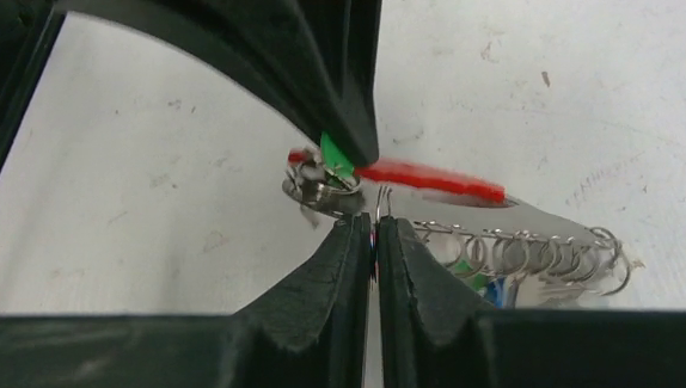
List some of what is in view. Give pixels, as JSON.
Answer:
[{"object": "red strap", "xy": [432, 176]}]

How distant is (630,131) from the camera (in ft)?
0.896

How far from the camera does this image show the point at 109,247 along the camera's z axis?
11.60 inches

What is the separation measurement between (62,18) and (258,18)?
36.3cm

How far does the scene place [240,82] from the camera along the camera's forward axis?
172 mm

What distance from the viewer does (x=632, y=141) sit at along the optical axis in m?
0.270

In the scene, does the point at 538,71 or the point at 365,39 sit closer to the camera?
the point at 365,39

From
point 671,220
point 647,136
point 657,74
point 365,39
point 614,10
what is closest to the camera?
point 365,39

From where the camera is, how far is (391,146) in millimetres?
297

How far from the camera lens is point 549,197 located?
10.29 inches

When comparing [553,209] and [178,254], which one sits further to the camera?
[178,254]

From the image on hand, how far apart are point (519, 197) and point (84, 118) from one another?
28.3 cm

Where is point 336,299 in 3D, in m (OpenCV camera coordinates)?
(-0.001, 0.017, 0.087)

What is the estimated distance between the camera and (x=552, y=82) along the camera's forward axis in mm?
302

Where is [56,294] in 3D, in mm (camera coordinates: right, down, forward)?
(-148, 52, 284)

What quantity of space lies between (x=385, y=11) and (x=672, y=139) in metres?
0.204

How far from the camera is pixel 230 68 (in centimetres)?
16.6
